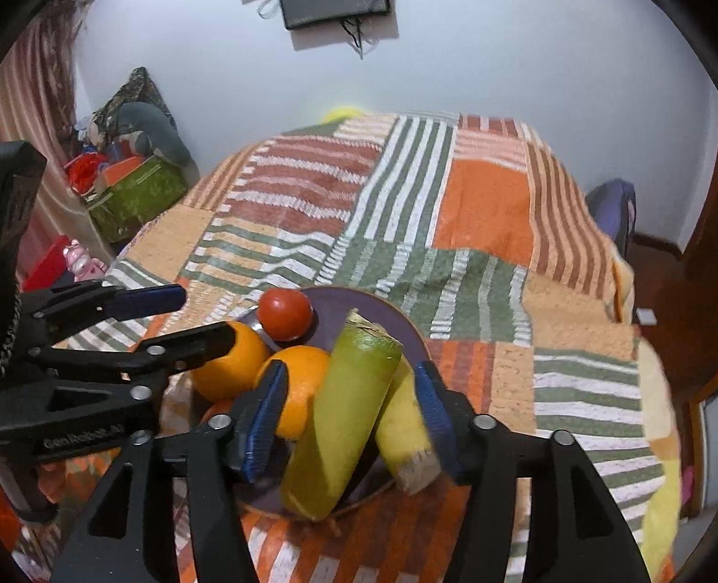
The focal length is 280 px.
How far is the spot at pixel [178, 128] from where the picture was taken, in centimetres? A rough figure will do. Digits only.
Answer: 109
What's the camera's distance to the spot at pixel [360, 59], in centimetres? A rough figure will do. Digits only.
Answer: 82
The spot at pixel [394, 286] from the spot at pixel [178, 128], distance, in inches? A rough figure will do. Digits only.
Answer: 61
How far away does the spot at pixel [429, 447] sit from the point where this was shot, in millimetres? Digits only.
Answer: 119
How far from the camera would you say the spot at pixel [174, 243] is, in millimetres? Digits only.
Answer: 345
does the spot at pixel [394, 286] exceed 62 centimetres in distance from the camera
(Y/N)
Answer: N
